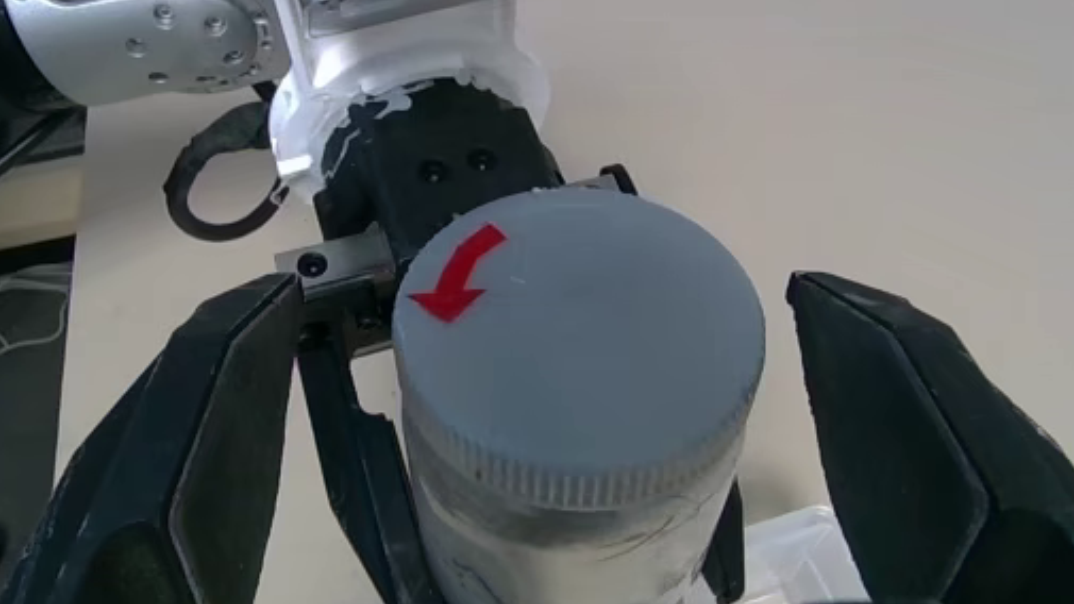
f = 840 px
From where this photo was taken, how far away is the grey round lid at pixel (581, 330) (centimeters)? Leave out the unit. 10.9
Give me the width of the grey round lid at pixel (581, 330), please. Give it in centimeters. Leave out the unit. 4.7
